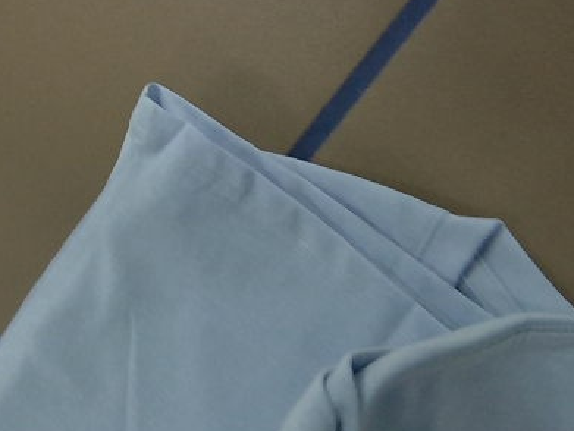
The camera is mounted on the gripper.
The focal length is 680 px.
Q: Give me the depth of the surface at (498, 69).
A: The camera's distance to the surface at (498, 69) comes out to 0.272 m.
Q: How far is the surface at (3, 255) away from the surface at (372, 329)?
A: The actual distance between the surface at (3, 255) and the surface at (372, 329) is close to 0.187 m.
Q: I'd like the distance from the camera to the surface at (93, 343).
A: Along the camera's viewing axis, the surface at (93, 343) is 0.317 m out.
